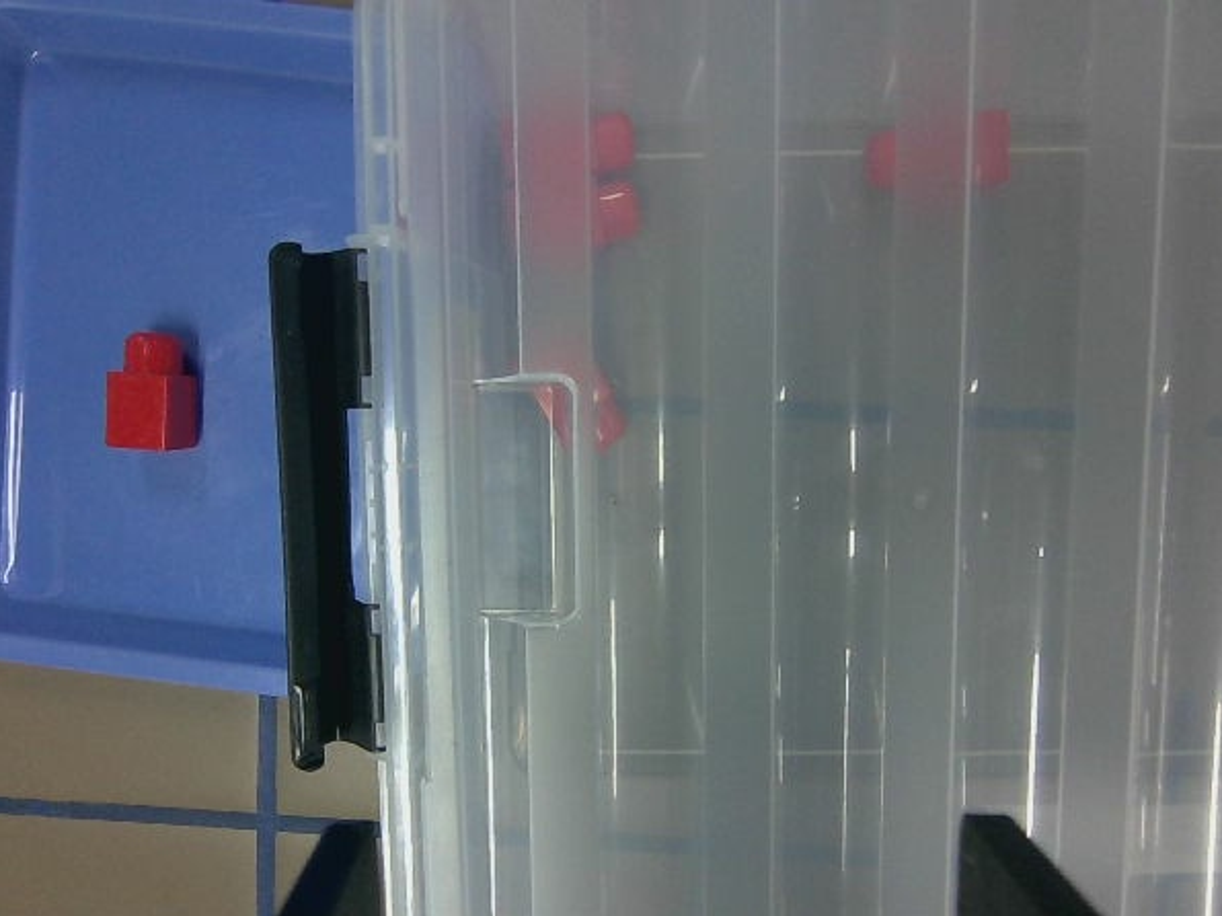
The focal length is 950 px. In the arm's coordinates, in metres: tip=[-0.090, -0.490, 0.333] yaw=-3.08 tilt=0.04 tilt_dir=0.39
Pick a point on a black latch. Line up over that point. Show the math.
Black latch: pixel (327, 514)
Spot straight below the gripper: (634, 531)
Error right in the picture ≈ -0.106 m
Error up in the picture ≈ 0.034 m
Picture right, in the arm's axes = (cos(yaw), sin(yaw)) = (cos(-3.08), sin(-3.08)) = (-0.998, -0.062)
Picture up, in the arm's axes = (-sin(yaw), cos(yaw)) = (0.062, -0.998)
Move = error right × picture right + error up × picture up = -0.106 × (-0.998, -0.062) + 0.034 × (0.062, -0.998) = (0.108, -0.027) m
New position = tip + move = (-0.090, -0.490) + (0.108, -0.027) = (0.018, -0.517) m
Length of the move = √(0.108² + (-0.027)²) = 0.111 m
Lined up before the move (within 0.02 m)? 0.111 ≥ 0.02, so no
